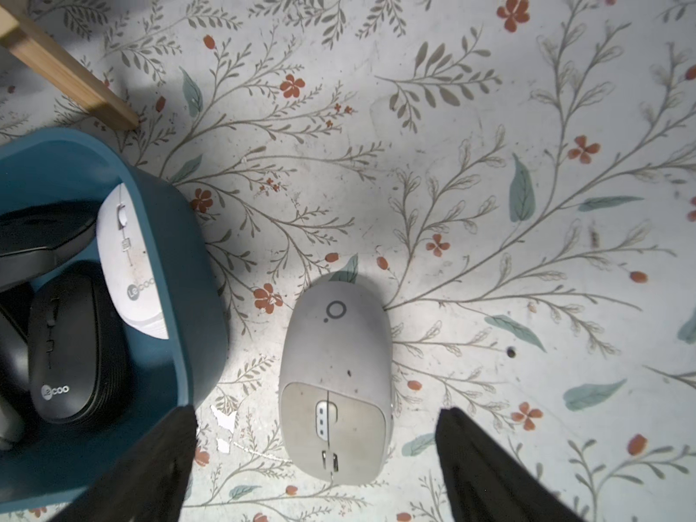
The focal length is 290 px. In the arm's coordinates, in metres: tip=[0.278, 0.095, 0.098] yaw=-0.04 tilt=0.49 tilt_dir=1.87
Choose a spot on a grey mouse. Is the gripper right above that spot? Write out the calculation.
Grey mouse: at (337, 388)
Spot straight below the gripper: (340, 363)
Gap right in the picture ~ -0.002 m
Gap up in the picture ~ -0.011 m
Picture right, in the arm's axes = (cos(yaw), sin(yaw)) = (cos(-0.04), sin(-0.04)) = (0.999, -0.040)
Picture up, in the arm's axes = (-sin(yaw), cos(yaw)) = (0.040, 0.999)
Move = gap right * picture right + gap up * picture up = -0.002 * (0.999, -0.040) + (-0.011) * (0.040, 0.999) = (-0.002, -0.011) m
New position = tip + move = (0.278, 0.095) + (-0.002, -0.011) = (0.276, 0.084) m
Length of the move = sqrt((-0.002)**2 + (-0.011)**2) = 0.011 m
Lined up (within 0.02 m)? 0.011 < 0.02, so yes
